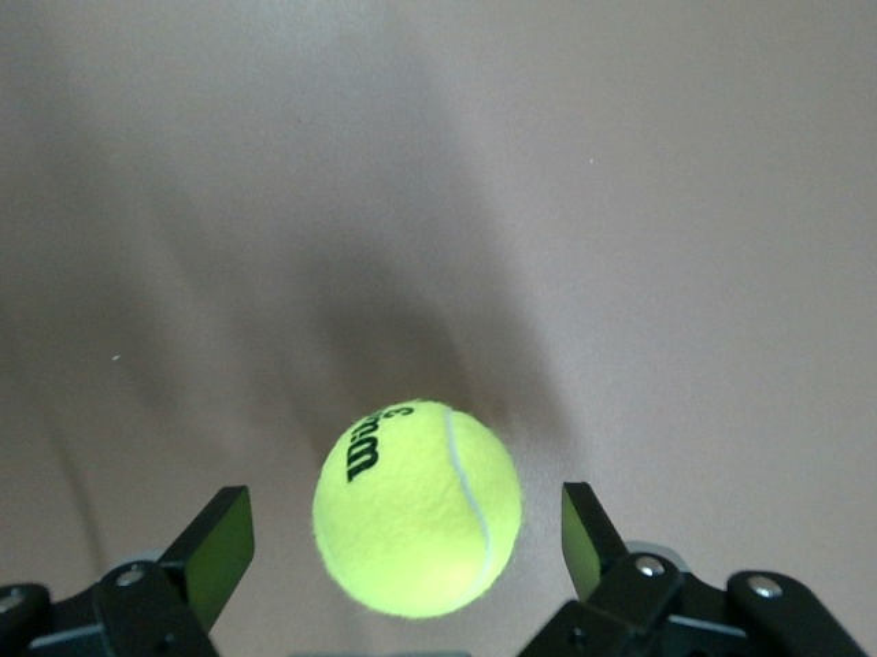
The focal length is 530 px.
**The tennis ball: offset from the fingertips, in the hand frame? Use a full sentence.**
The gripper-frame move from the fingertips to the tennis ball is 0.4 cm to the right, 1.7 cm up and 1.4 cm back.

